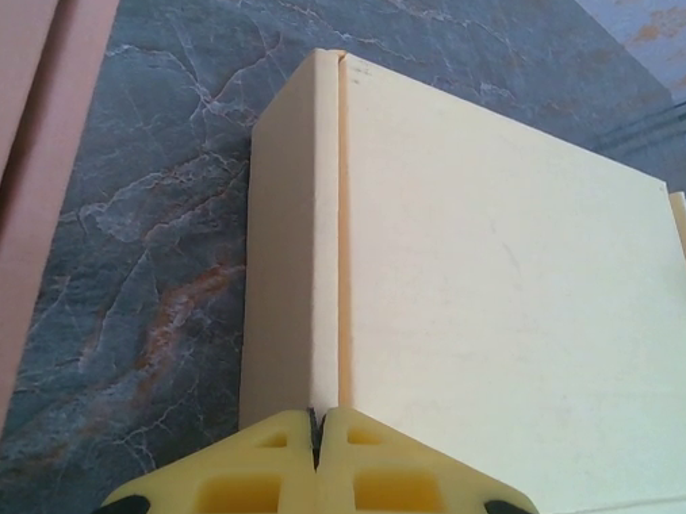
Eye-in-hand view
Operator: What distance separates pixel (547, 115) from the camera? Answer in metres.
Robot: 0.332 m
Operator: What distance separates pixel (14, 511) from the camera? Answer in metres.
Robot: 0.091 m
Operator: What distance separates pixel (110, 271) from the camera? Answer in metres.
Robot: 0.114 m
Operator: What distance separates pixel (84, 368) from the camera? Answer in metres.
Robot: 0.105 m
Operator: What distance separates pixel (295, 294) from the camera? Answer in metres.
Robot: 0.109 m
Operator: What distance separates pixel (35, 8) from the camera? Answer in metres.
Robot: 0.073 m
